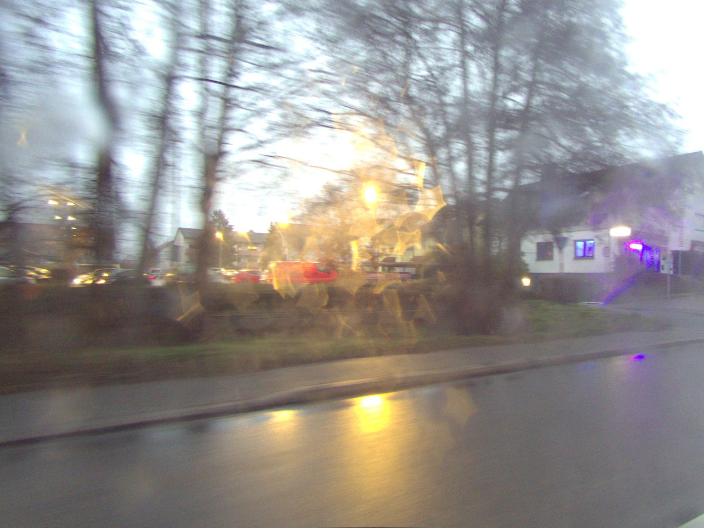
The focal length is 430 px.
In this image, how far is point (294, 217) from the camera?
51.4ft

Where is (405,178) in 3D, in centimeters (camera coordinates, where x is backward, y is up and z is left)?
(-1435, 272, -178)

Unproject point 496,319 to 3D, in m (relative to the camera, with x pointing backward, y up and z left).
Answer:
(-14.30, -1.80, -4.85)

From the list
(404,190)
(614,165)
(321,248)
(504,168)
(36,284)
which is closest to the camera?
(36,284)

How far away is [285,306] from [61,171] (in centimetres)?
730

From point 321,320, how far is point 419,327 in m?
3.17

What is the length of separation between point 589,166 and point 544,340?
376 centimetres

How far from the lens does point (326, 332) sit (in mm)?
13036

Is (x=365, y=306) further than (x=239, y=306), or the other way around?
(x=365, y=306)

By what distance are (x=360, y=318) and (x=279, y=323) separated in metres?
2.63

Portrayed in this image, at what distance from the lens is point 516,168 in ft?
30.2

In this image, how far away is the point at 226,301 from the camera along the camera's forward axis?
13.5 m

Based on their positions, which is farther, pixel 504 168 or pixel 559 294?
pixel 559 294

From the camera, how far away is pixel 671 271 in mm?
29195

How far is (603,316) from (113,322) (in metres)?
12.8

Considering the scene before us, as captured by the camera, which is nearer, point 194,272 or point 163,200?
point 163,200

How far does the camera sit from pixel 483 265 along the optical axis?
14.4m

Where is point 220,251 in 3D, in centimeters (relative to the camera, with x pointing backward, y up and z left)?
(-893, 24, 265)

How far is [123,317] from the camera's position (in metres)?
8.16

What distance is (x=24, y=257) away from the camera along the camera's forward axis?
7.61m

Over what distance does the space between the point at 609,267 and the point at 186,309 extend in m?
27.8

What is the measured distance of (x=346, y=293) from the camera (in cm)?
1489

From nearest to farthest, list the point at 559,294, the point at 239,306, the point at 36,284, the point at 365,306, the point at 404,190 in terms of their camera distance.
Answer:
the point at 36,284 < the point at 239,306 < the point at 365,306 < the point at 404,190 < the point at 559,294
